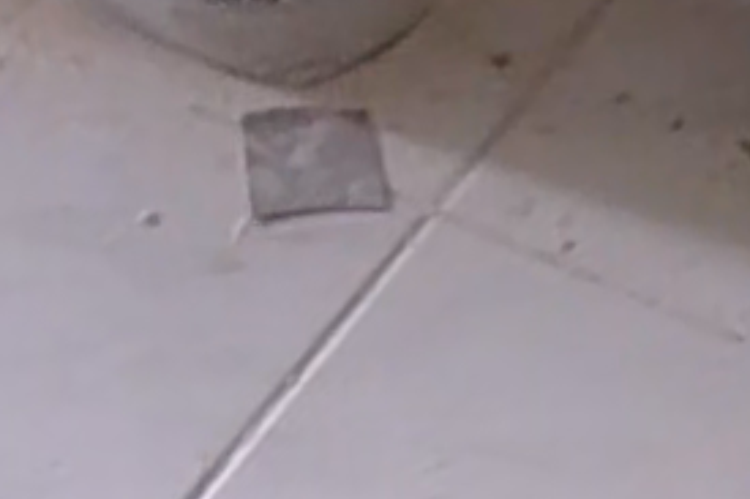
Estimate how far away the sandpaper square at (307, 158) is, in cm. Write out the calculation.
Endpoints: (244, 166), (385, 167)
True span ≈ 8.1 cm
Span in the image = sqrt((385 - 244)^2 + (167 - 166)^2) = 141 px
Focal length ≈ 1600 px
Depth = focal length * true span / span in the image = 1600 * 8.1 / 141 = 91.9 cm
